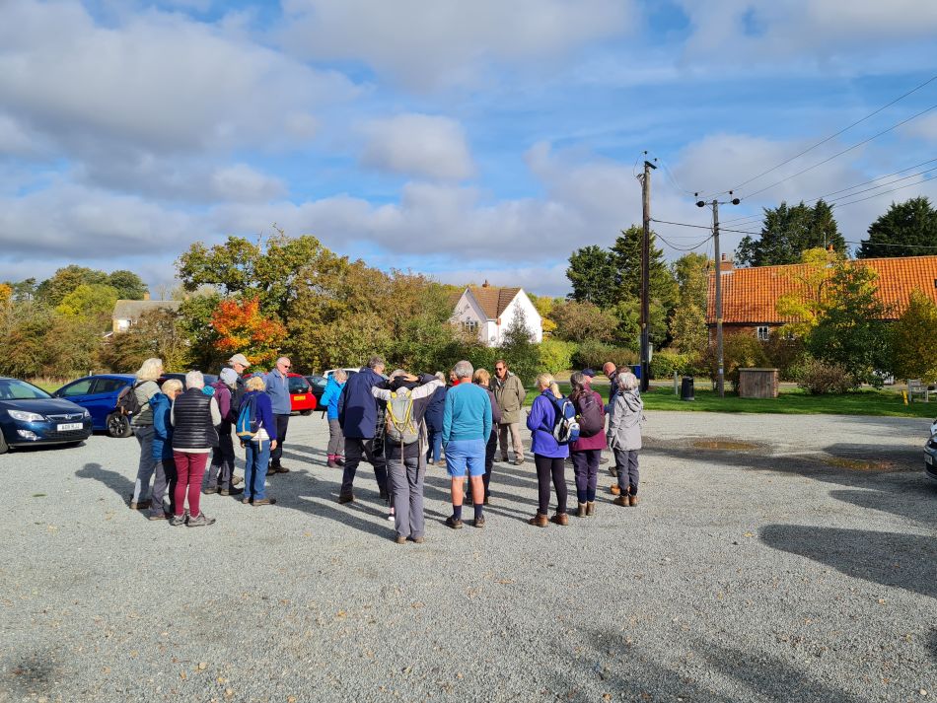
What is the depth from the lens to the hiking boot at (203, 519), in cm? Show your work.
Edge pixels: (186, 522), (216, 520)
Real size across the view ~ 31.8 cm
Size in the image = sqrt((216 - 186)**2 + (522 - 520)**2) = 30 px
Focal length ~ 700 px
Depth = focal length * real size / size in the image = 700 * 31.8 / 30 = 742.0 cm
